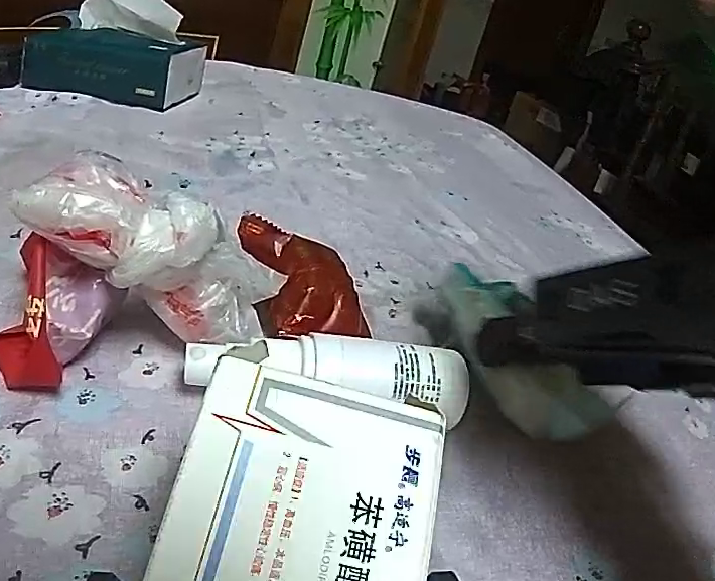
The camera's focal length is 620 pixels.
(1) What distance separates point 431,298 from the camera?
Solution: Close to 32.7 centimetres.
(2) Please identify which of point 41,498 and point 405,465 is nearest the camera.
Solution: Point 405,465, I think.
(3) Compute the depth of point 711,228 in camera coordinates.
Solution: About 272.0 centimetres from the camera.
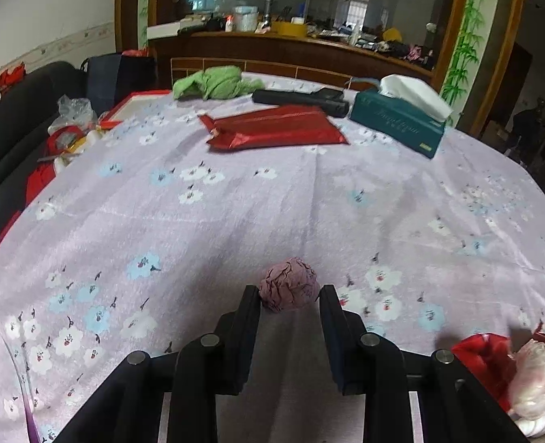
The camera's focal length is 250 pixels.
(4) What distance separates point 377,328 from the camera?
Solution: Close to 13.7 centimetres.
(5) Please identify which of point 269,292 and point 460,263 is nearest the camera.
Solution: Point 269,292, I think.
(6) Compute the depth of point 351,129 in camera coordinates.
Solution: About 33.6 centimetres from the camera.
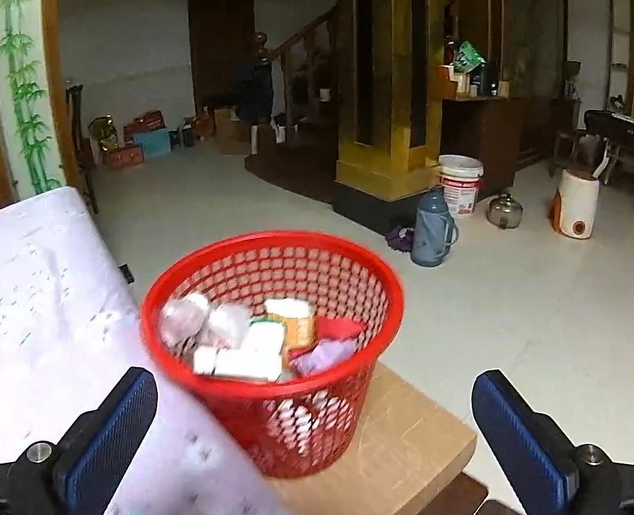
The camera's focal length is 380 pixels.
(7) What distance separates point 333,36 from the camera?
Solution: Close to 306.6 centimetres.
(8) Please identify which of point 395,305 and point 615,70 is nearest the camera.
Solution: Point 395,305, I think.
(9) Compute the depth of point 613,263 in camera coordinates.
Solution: About 180.4 centimetres from the camera.
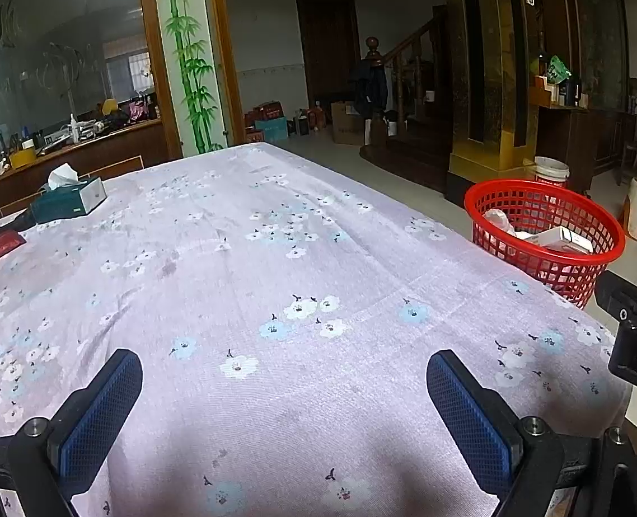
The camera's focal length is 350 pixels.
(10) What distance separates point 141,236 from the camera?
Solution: Close to 42.9 centimetres.
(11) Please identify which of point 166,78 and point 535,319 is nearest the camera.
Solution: Point 535,319, I think.
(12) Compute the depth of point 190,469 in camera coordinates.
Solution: About 15.6 centimetres from the camera.
